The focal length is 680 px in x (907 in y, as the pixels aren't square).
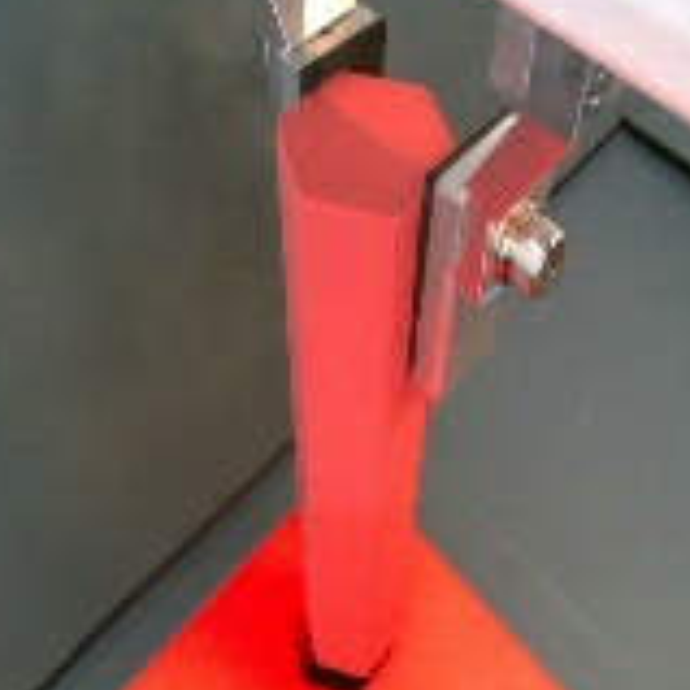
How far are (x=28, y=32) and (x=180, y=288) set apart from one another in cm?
9.3

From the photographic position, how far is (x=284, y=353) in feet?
1.077

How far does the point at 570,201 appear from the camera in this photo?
1.437 ft

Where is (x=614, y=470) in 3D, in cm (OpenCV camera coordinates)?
(13.5, 4.7, 33.7)

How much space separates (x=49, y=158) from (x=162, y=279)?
0.184ft

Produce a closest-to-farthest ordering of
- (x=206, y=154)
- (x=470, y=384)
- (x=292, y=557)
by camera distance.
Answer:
1. (x=292, y=557)
2. (x=206, y=154)
3. (x=470, y=384)

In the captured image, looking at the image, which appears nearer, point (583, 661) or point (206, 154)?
point (583, 661)

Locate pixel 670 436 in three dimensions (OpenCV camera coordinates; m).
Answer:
(0.168, 0.035, 0.348)

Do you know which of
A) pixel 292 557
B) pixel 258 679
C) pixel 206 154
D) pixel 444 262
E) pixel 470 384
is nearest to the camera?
pixel 444 262

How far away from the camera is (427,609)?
24.3 centimetres

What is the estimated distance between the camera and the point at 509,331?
38.1 cm

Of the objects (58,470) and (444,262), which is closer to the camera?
(444,262)

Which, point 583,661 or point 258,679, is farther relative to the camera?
point 583,661

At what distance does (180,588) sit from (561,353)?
221 mm

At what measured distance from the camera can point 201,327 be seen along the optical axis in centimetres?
30.6

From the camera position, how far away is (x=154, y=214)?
29.5cm

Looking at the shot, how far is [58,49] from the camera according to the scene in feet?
0.905

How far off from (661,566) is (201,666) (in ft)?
0.700

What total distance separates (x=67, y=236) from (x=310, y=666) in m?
0.159

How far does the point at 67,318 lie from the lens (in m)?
0.275

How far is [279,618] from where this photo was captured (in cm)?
24.0

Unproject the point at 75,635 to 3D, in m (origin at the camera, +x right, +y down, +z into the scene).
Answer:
(-0.112, 0.091, 0.275)

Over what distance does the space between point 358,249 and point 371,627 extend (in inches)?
4.12
